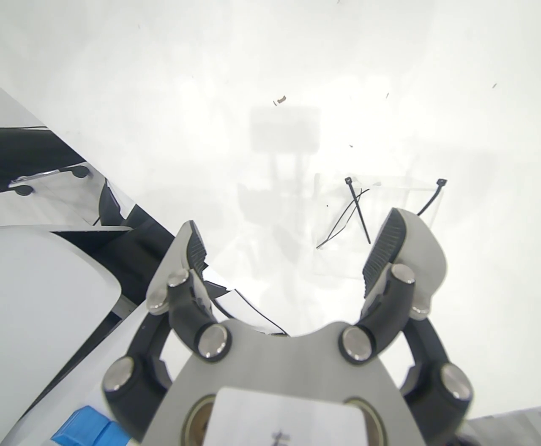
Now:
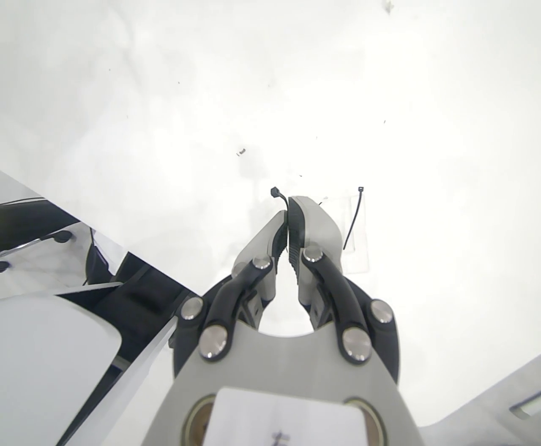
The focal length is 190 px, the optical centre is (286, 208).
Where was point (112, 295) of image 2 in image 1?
[121, 238]
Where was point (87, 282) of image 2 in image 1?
[99, 220]
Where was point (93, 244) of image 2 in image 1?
[106, 184]
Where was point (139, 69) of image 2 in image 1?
out of view
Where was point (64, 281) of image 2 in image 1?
[81, 214]
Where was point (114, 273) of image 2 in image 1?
[125, 217]
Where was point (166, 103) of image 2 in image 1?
[191, 12]
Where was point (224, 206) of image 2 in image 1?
[246, 169]
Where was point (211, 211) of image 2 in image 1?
[230, 173]
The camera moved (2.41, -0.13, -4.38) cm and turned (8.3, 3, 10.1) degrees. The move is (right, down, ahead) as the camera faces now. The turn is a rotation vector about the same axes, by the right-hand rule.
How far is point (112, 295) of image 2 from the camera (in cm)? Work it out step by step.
Match in image 1: (121, 238)
Lens distortion: small
With the camera's turn undone = (121, 238) rotated by (-8.3, -3, -10.1) degrees = (105, 302)
Disparity in x = 105 − 112 = -7 px, too small to triangulate
Depth ≈ 52.5 cm
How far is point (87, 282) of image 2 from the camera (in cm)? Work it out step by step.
Match in image 1: (99, 220)
Lens distortion: small
With the camera's turn undone = (99, 220) rotated by (-8.3, -3, -10.1) degrees = (79, 286)
Disparity in x = 79 − 87 = -8 px, too small to triangulate
Depth ≈ 66.4 cm
